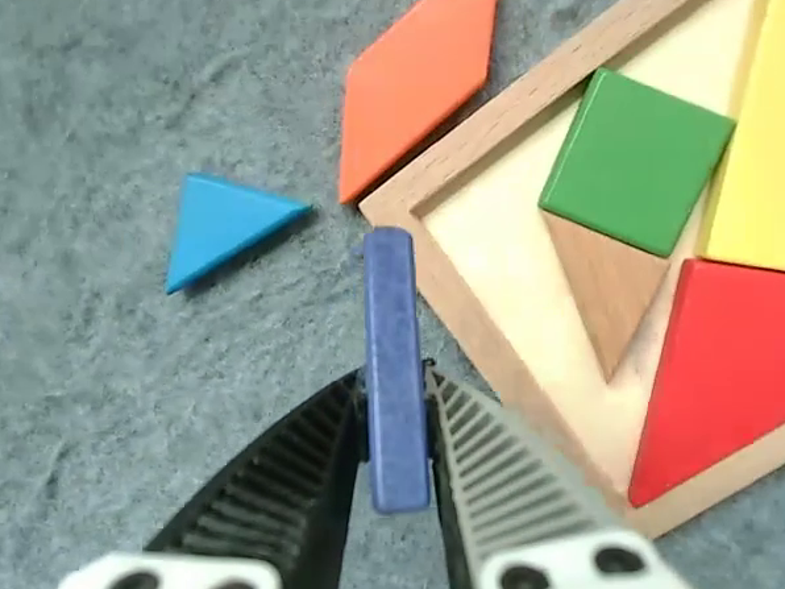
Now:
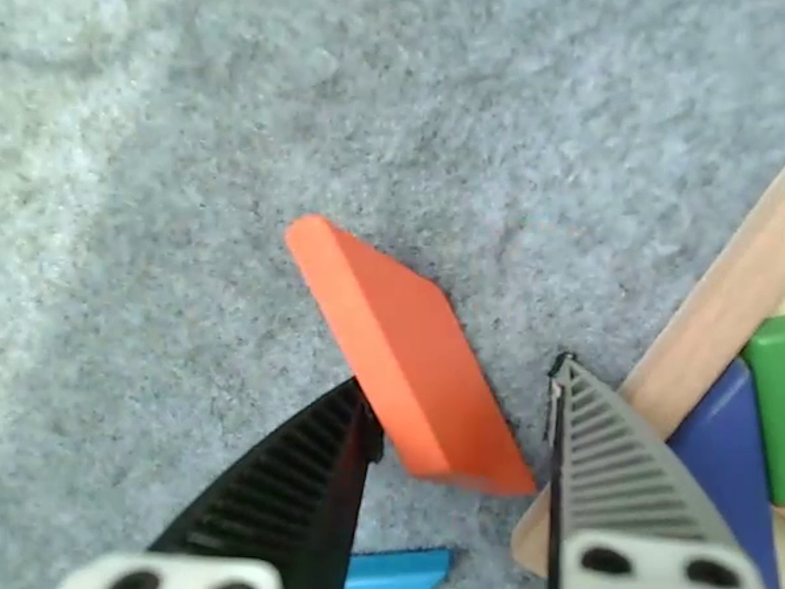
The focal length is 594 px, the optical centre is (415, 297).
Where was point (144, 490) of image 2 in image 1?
[83, 68]
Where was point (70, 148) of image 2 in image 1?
out of view
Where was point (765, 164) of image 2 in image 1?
out of view
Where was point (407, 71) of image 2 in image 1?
out of view
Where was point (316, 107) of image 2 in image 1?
out of view
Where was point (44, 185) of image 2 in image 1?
out of view
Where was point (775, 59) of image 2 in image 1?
out of view
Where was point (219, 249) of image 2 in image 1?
out of view
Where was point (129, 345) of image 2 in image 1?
out of view
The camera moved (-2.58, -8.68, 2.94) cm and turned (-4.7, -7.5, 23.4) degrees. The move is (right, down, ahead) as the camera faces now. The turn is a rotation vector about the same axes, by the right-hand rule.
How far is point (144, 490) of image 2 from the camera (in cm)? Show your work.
Same point in image 1: (83, 68)
Lens distortion: small
With the camera's turn undone = (83, 68) rotated by (4.7, 7.5, -23.4) degrees = (102, 161)
Shift in y = 161 - 490 = -329 px
Pixels from centre = 161 - 297 = -136 px
Depth = (focal length · move down - pixels from centre · move ahead) / shift = (594 · (-8.68) - (-136) · 2.94) / (-329) = (-5155.92 - (-399.84)) / (-329) = -4756.08 / (-329) = 14.5 cm
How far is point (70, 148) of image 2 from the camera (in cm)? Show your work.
Same point in image 1: out of view, so can't triangulate
Depth ≈ 12.0 cm
